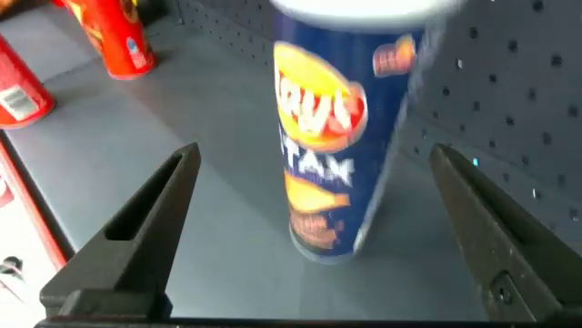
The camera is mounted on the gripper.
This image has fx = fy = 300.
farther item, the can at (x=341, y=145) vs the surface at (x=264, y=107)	the surface at (x=264, y=107)
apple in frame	no
